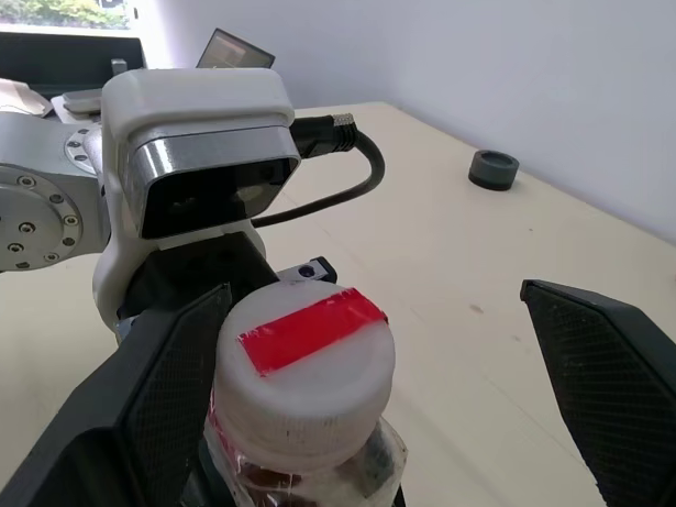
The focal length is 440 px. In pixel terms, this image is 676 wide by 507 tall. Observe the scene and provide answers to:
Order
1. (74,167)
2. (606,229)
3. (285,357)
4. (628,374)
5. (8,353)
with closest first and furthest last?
(628,374), (285,357), (74,167), (8,353), (606,229)

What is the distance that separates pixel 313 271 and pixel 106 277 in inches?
3.05

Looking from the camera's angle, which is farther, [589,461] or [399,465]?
[399,465]

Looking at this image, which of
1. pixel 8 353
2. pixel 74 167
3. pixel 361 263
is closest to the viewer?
pixel 74 167

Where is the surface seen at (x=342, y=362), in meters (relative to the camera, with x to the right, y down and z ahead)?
(0.001, 0.023, 0.092)

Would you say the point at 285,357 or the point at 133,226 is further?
the point at 133,226

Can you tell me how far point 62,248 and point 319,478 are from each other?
6.63 inches

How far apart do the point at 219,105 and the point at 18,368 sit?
0.890ft

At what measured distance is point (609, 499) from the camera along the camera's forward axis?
2.82 inches

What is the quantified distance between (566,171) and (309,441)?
0.68 meters

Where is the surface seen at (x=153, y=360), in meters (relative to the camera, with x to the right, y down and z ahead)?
(-0.028, 0.016, 0.065)

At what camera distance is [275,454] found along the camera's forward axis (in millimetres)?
89

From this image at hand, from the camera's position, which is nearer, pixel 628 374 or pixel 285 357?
pixel 628 374

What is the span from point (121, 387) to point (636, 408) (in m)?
0.08

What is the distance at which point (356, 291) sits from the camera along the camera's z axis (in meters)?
0.11

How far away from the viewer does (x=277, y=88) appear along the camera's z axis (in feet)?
0.40

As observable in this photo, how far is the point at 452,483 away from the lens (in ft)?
0.84

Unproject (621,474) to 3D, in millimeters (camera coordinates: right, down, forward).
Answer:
(46, 35, 69)

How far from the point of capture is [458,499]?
0.25 metres

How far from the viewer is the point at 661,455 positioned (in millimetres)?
62

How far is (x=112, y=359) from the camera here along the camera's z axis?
0.07 metres

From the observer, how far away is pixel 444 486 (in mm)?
254

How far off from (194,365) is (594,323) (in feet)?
0.24
